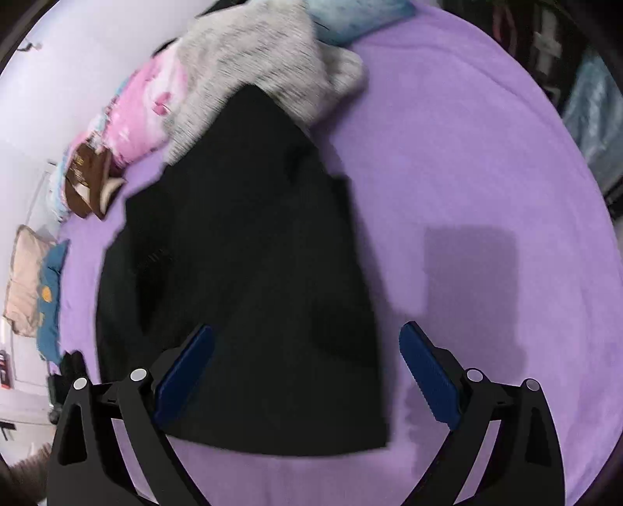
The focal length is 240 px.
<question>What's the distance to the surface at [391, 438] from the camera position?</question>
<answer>approx. 163 mm</answer>
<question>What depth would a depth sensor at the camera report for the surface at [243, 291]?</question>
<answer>approx. 250 mm</answer>
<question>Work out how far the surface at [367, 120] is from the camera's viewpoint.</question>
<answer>approx. 255 mm</answer>
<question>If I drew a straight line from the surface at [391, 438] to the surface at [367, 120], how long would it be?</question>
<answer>approx. 347 mm</answer>
